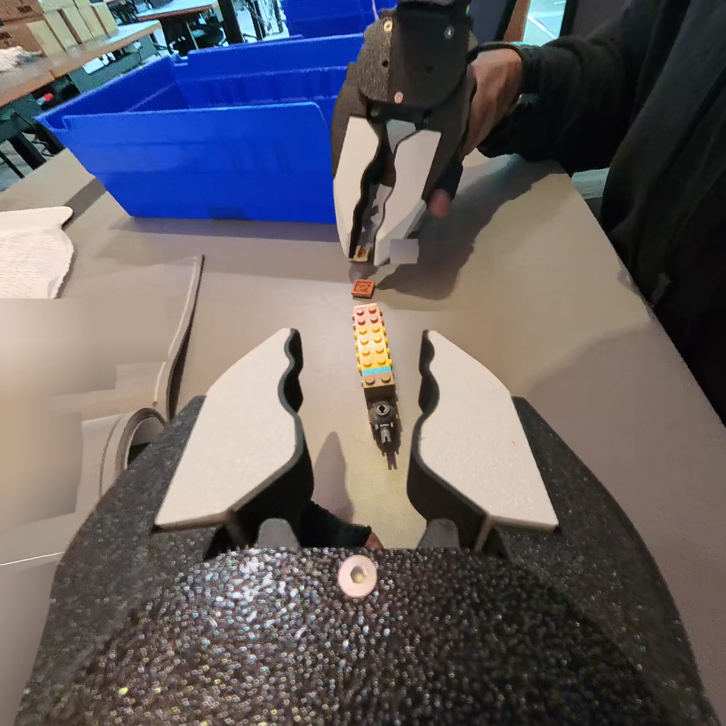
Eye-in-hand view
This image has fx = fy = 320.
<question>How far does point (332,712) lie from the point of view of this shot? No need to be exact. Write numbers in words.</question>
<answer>Four centimetres.</answer>
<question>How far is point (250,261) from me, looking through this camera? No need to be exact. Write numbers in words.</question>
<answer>Thirty centimetres.</answer>
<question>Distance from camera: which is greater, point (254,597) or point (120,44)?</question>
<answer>Point (120,44).</answer>
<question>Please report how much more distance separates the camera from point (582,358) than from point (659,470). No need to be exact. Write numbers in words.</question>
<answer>Four centimetres.</answer>
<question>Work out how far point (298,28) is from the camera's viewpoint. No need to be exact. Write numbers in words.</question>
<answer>Seventy centimetres.</answer>
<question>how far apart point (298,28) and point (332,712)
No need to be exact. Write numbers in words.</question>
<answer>One hundred five centimetres.</answer>
